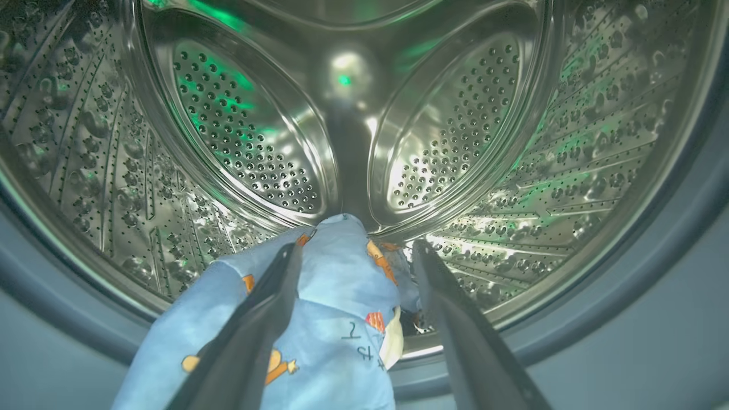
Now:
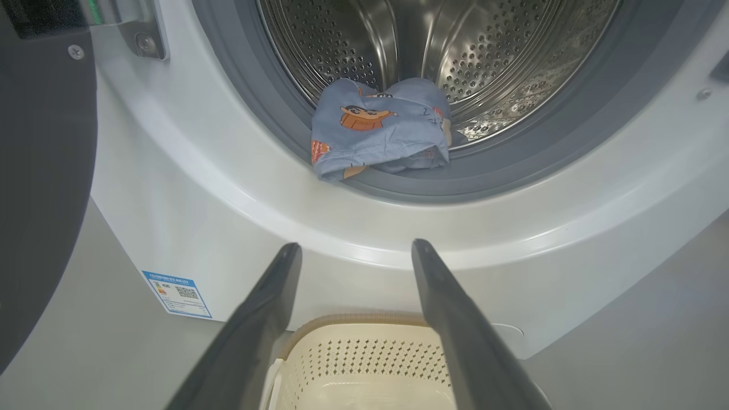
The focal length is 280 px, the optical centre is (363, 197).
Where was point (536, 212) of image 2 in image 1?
out of view
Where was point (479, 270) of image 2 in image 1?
out of view
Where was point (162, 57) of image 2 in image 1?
out of view
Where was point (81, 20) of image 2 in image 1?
out of view
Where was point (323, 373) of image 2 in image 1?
out of view
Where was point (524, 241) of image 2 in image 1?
out of view
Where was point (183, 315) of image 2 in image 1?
out of view
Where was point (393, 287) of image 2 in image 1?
out of view
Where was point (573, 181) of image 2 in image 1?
out of view
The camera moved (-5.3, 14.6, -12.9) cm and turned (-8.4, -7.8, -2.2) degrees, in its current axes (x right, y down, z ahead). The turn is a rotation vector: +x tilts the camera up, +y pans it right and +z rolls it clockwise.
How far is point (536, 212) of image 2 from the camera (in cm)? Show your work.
Same point in image 1: out of view, so can't triangulate
Depth ≈ 25.4 cm
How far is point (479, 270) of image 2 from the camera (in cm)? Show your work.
Same point in image 1: out of view, so can't triangulate
Depth ≈ 29.7 cm
